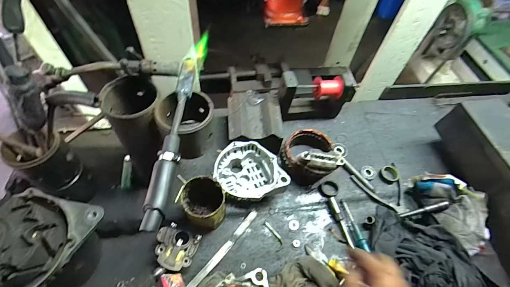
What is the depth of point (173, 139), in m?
0.359
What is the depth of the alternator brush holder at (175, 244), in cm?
49.5
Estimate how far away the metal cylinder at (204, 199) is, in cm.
49.4
